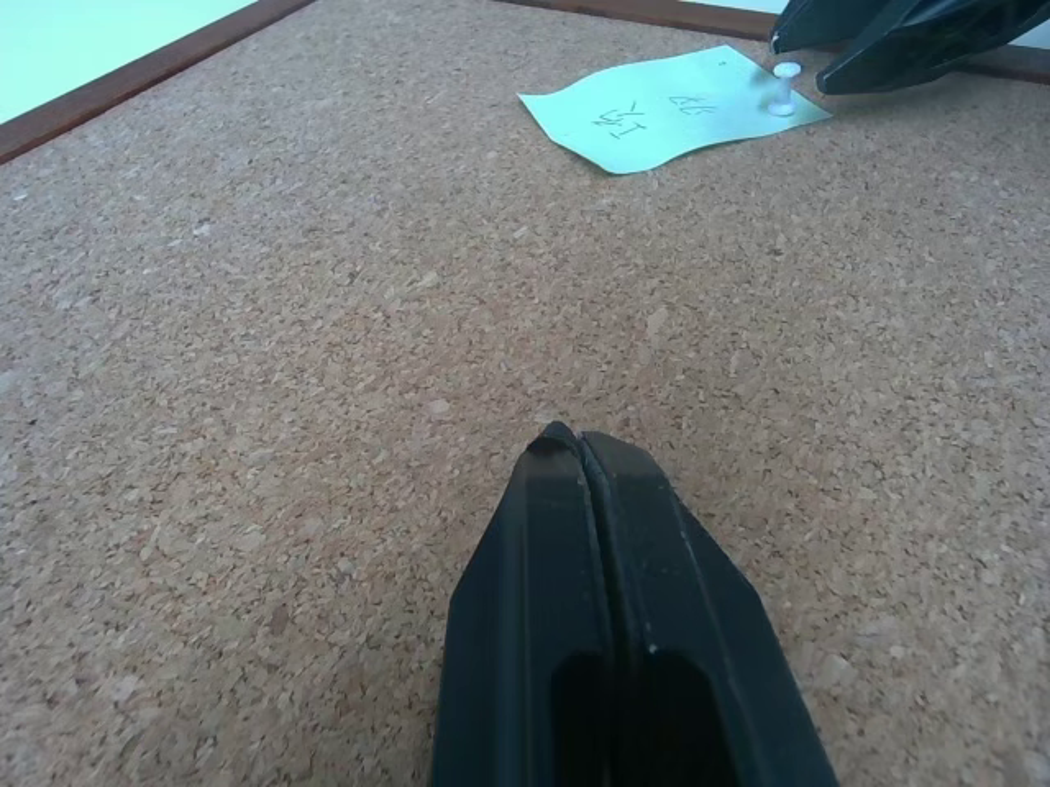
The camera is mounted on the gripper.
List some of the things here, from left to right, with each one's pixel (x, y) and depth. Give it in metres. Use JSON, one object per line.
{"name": "light green paper note", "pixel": [635, 117], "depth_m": 0.180}
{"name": "white push pin", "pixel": [781, 104], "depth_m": 0.181}

